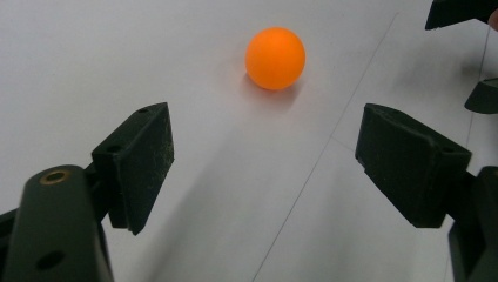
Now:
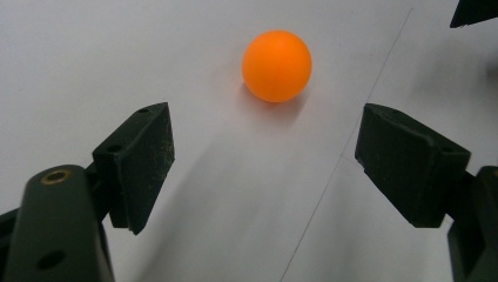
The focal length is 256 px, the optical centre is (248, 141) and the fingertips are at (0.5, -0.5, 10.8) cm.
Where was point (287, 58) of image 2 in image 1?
[284, 51]
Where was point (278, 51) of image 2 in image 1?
[277, 45]
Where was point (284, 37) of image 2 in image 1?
[282, 33]
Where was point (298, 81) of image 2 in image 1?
[294, 72]
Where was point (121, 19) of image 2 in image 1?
[132, 19]
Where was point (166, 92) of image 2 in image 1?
[172, 85]
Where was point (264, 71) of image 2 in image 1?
[264, 62]
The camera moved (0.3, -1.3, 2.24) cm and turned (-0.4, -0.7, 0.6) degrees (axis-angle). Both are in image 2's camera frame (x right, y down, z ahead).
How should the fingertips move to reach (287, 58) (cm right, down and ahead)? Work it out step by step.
Same point in image 1: (284, 51)
Lens distortion: small
Corrected for the turn = (284, 51) rotated by (0.4, 0.7, -0.6) degrees = (286, 48)
Parallax in y = 48 − 58 = -10 px
Pixels from centre = 48 − 141 = -93 px
Depth = (focal length × move down − pixels from centre × move ahead) / parallax = (256 × (-1.3) − (-93) × 2.24) / (-10) = (-332.8 − (-208.32)) / (-10) = -124.48 / (-10) = 12.4 cm
Right of the camera = (x − centre x) × depth / focal length = (287 − 248) × 12.4 / 256 = 1.9 cm
Down from the camera = (y − centre y) × depth / focal length = (58 − 141) × 12.4 / 256 = -4.0 cm
From the fingertips = (right, down, depth) − fingertips = (1.9, -4.0, 12.4) − (0.5, -0.5, 10.8) = (1.4, -3.5, 1.6) cm
Between the fingers? no
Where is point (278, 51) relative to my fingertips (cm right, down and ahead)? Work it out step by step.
Same point in image 1: (277, 45)
Lens distortion: small
Corrected for the turn = (277, 45) rotated by (0.4, 0.7, -0.6) degrees = (279, 42)
Parallax in y = 42 − 51 = -9 px, too small to triangulate
Estimated depth ≈ 13.0 cm
Right of the camera = (x − centre x) × depth / focal length = (278 − 248) × 13.0 / 256 = 1.5 cm
Down from the camera = (y − centre y) × depth / focal length = (51 − 141) × 13.0 / 256 = -4.6 cm
From the fingertips = (right, down, depth) − fingertips = (1.5, -4.6, 13.0) − (0.5, -0.5, 10.8) = (1.0, -4.1, 2.2) cm
Between the fingers? no
